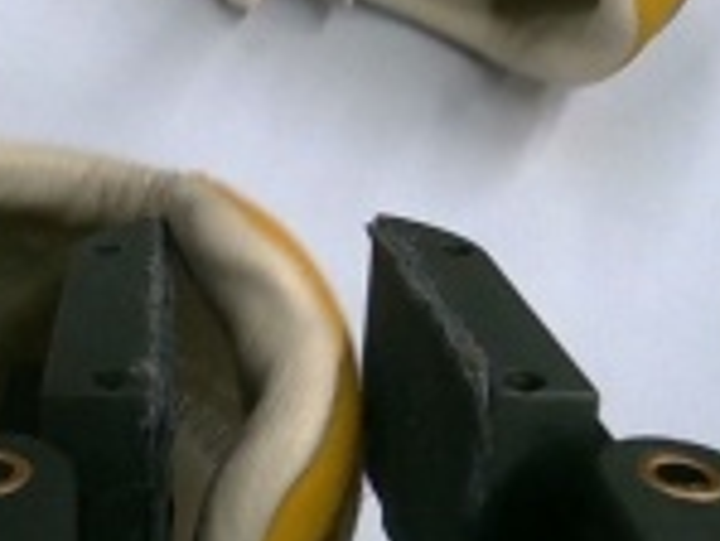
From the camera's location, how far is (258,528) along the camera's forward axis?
0.277ft

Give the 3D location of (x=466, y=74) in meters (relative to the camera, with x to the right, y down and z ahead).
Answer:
(0.020, -0.039, 0.213)

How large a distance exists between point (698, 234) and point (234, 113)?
0.298ft

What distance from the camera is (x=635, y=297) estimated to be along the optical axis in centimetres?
19.9

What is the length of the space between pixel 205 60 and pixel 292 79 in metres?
0.02

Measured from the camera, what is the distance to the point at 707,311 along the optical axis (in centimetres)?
20.3

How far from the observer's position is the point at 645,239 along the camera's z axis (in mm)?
207

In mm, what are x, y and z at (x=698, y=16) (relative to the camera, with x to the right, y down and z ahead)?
(73, -56, 244)

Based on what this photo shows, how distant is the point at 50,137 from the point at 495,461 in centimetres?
12.2

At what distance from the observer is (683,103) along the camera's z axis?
0.749ft

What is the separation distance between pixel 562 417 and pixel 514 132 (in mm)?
139

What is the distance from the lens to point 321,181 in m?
0.19

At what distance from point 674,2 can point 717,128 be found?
4.9 centimetres

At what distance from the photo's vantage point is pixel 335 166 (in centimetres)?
19.2

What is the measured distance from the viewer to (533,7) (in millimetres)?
207

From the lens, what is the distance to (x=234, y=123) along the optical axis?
0.19m

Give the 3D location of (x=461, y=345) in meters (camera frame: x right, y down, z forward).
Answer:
(0.007, 0.006, 0.082)

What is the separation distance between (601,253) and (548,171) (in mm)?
19
